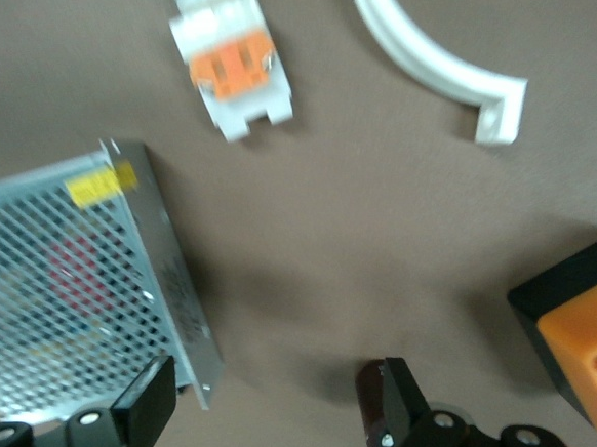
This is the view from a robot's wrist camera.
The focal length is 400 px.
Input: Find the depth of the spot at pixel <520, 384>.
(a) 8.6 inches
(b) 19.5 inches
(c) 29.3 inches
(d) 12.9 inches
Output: a
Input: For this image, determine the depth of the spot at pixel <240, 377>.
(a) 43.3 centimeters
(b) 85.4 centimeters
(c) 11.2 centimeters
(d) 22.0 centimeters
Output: d
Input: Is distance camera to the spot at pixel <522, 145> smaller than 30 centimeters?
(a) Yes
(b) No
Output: a
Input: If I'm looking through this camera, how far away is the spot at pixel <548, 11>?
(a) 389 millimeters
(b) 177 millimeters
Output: b
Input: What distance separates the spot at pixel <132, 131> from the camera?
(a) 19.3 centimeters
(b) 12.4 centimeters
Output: a
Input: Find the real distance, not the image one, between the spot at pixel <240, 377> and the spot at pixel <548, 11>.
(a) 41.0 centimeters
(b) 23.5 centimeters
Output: b
